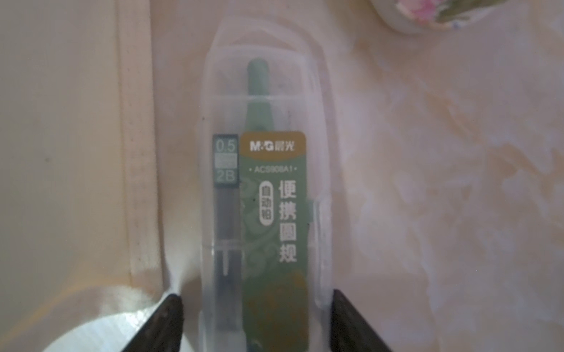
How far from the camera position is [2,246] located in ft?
0.267

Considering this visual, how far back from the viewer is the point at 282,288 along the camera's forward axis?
0.075m

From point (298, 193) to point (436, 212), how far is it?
0.066m

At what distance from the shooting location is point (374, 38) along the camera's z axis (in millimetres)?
99

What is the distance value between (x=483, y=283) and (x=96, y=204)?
15.9 cm

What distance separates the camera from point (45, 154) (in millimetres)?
81

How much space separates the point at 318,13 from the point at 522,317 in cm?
14.4

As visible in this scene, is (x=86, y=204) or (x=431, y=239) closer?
(x=86, y=204)

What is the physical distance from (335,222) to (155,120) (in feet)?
0.263

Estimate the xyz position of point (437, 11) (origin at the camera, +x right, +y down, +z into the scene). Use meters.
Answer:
(0.059, -0.059, 0.099)

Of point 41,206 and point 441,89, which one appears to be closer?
point 41,206

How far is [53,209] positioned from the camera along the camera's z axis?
0.083m

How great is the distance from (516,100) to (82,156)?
173 millimetres

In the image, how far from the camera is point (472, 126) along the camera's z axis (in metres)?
0.107

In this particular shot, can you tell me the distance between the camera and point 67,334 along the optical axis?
3.46 inches

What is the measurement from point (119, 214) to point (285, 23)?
94 millimetres

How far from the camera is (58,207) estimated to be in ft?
0.274

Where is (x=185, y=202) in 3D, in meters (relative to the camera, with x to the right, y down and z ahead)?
(-0.038, 0.009, 0.090)

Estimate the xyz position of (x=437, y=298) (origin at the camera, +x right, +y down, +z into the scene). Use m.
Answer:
(0.063, 0.047, 0.109)

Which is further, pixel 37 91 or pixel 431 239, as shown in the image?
pixel 431 239

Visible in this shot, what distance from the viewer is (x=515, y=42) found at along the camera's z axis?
0.354ft
